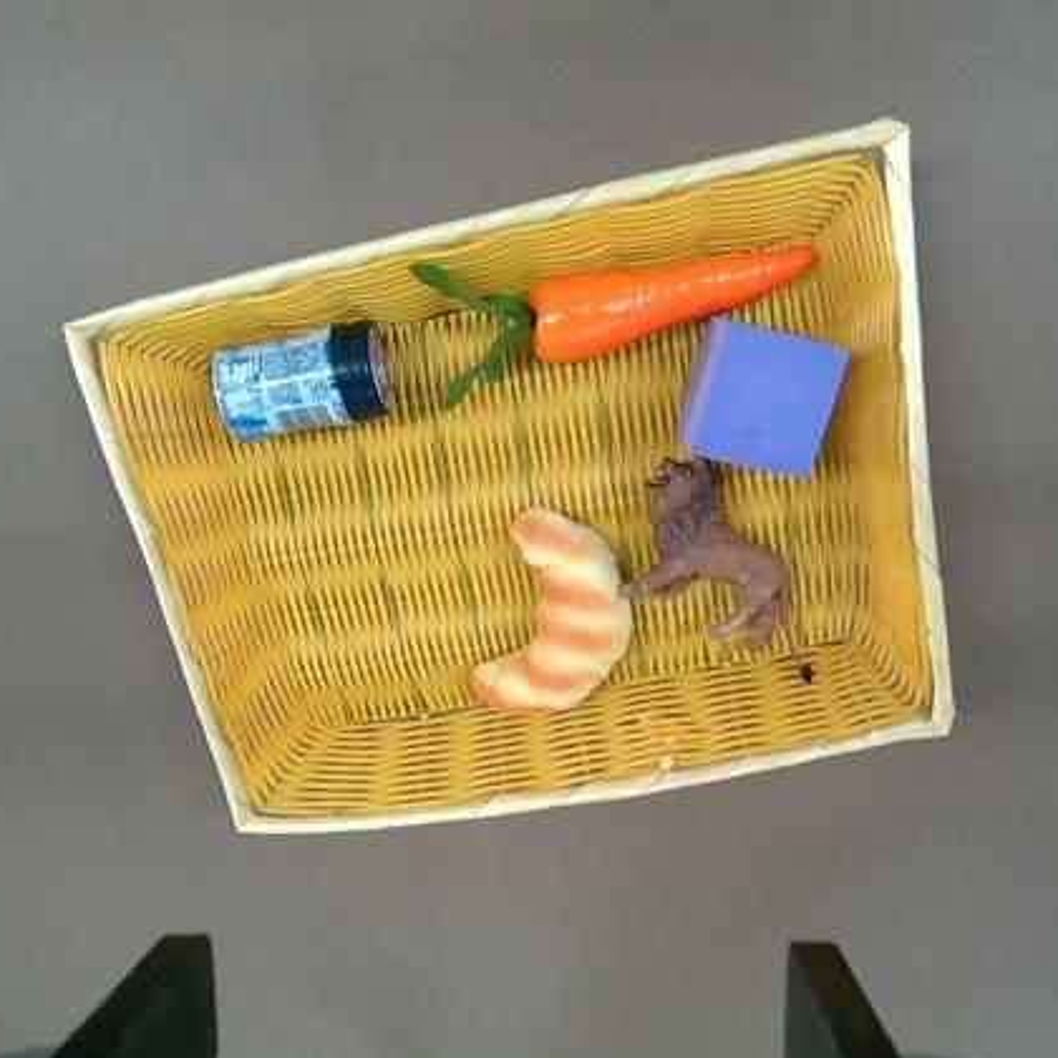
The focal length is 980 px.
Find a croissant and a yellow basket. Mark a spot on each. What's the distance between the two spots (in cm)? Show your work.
Croissant: at (583, 615), depth ≈ 51.0 cm
Yellow basket: at (336, 568), depth ≈ 54.6 cm
Difference across the image ≈ 14.0 cm
Depth difference = 54.6 - 51.0 = 3.6 cm
Straight-line distance = √(difference across the image² + depth difference²) = √(14.0² + 3.6²) = 14.5 cm
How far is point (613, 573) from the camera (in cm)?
51.5
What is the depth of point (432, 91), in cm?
47.3
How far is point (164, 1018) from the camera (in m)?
0.13
